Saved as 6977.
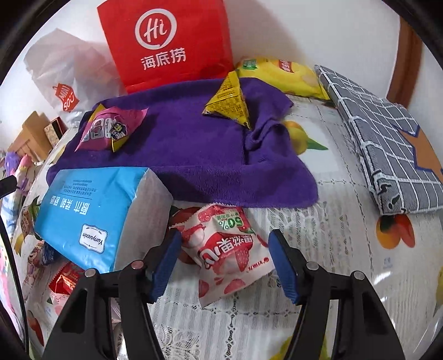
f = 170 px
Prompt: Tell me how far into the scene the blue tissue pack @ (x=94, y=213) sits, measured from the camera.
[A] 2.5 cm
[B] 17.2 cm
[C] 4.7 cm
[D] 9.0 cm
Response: D

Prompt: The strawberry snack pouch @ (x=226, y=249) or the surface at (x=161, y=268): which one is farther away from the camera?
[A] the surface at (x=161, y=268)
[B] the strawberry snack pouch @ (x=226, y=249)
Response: B

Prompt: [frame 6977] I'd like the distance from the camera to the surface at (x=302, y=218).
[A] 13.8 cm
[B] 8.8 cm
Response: A

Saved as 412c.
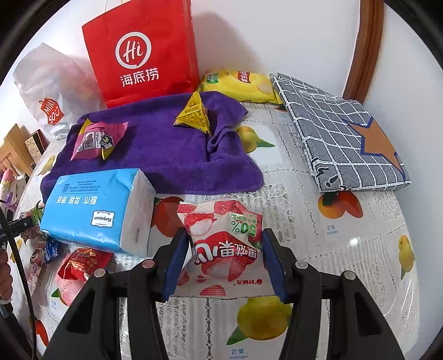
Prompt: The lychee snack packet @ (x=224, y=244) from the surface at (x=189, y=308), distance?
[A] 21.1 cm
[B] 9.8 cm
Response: B

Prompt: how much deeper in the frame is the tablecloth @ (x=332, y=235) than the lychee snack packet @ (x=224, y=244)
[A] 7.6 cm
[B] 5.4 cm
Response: A

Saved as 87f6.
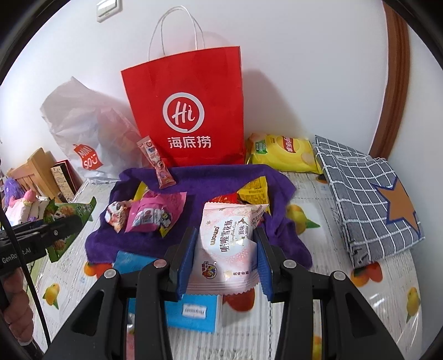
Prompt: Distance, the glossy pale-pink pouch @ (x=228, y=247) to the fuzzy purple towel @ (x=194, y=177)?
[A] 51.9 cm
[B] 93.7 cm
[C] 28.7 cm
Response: C

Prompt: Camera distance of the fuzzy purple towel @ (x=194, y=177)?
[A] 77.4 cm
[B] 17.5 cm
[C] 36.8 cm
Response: C

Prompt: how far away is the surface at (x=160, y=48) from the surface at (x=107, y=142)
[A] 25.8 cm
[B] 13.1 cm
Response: A

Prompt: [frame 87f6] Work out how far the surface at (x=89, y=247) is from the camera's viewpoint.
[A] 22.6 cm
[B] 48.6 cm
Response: A

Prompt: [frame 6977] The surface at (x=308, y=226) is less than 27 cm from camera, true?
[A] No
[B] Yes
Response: B

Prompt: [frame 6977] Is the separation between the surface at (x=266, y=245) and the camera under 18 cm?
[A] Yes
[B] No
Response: A

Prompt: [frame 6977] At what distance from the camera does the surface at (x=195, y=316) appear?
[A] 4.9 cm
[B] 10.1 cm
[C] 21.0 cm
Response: B

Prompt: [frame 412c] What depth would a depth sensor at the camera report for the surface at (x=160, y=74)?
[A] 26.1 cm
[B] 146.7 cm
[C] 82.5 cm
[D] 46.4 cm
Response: A

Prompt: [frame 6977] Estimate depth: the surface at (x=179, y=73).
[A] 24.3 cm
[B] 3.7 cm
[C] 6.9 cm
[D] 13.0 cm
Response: A

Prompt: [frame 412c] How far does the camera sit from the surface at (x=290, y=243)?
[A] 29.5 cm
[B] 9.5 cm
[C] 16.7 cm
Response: C

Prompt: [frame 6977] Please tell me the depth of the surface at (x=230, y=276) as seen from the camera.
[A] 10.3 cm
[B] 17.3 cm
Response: A

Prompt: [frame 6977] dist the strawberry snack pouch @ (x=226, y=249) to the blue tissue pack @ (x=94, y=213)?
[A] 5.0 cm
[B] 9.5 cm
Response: B

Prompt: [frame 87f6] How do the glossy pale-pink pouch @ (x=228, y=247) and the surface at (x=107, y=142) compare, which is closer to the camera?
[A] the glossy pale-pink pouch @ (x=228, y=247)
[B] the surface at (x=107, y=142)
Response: A

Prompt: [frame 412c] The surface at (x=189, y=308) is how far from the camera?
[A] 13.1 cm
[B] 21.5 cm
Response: A

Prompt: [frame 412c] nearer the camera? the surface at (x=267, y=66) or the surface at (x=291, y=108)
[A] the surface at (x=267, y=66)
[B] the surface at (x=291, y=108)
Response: B

